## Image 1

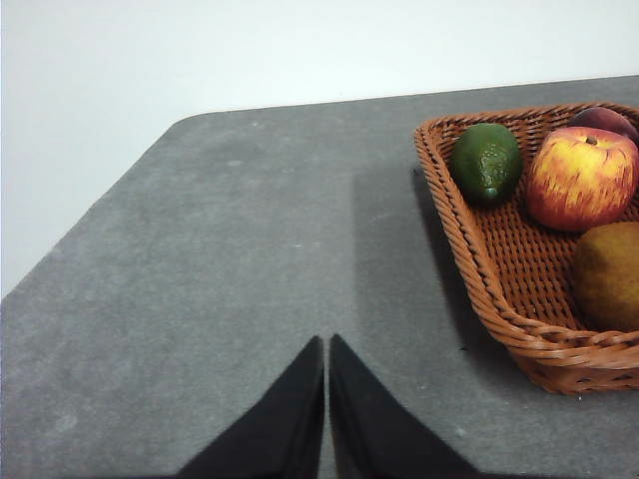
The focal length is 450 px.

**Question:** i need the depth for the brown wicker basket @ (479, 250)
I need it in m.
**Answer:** Estimated at 0.241 m.

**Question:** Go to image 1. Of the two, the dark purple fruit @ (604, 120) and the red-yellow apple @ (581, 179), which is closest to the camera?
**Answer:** It looks like the red-yellow apple is nearer.

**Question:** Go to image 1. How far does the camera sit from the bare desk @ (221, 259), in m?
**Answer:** It's 0.367 m away.

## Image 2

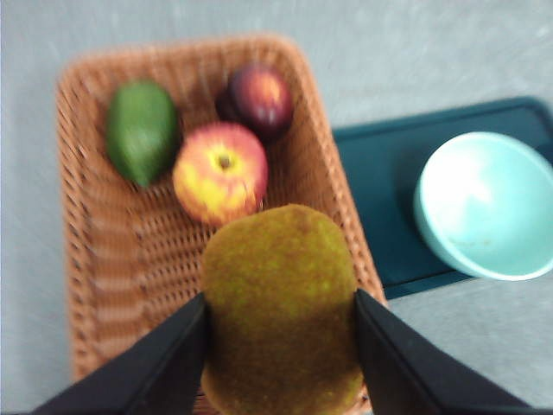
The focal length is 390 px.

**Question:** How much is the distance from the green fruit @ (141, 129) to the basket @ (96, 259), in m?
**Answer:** approx 0.097 m

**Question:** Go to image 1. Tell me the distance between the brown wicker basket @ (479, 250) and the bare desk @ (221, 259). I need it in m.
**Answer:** 0.209 m or so.

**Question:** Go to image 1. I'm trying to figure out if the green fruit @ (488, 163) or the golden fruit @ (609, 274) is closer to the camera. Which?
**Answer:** It looks like the golden fruit is nearer.

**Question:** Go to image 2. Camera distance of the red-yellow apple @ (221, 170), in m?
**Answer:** About 0.268 m.

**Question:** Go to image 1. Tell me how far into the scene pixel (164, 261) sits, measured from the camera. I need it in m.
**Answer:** Roughly 0.373 m from the viewpoint.

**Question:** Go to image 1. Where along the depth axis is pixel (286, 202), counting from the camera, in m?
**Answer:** 0.440 m or so.

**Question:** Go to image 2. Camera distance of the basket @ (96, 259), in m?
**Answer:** 0.264 m.

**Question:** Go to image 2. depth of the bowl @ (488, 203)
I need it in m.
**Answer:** Close to 0.360 m.

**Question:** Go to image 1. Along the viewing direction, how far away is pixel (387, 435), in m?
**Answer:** I'd estimate 0.076 m.

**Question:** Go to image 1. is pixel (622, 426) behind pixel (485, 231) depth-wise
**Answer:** no

